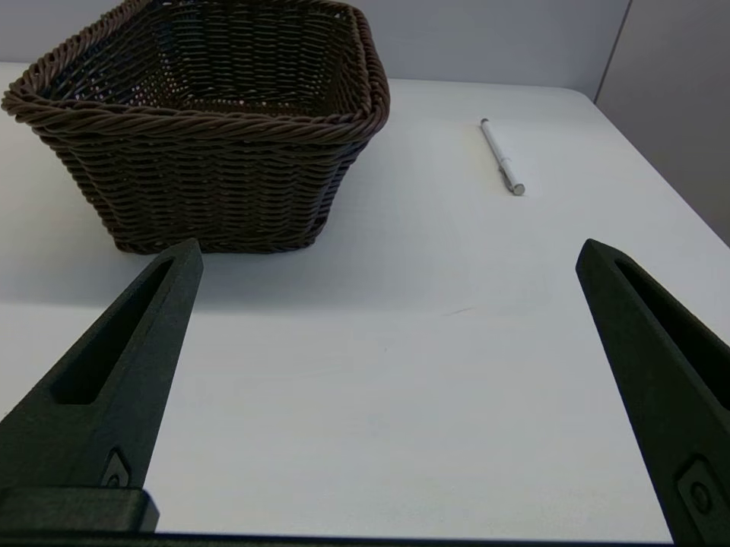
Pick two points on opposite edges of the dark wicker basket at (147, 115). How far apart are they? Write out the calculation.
Actual size ≈ 17.6 cm
Edges: (31, 126), (382, 126)
Size in the image = 382 - 31 = 351 px
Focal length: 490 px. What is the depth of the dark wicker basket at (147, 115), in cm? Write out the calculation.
Depth = focal length · actual size / size in the image = 490 · 17.6 / 351 = 24.6 cm
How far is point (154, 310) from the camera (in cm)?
9.6
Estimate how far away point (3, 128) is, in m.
0.475
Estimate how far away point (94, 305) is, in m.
0.289
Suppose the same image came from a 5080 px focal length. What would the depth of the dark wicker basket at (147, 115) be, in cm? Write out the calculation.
Depth = focal length · actual size / size in the image = 5080 · 17.6 / 351 = 254.7 cm
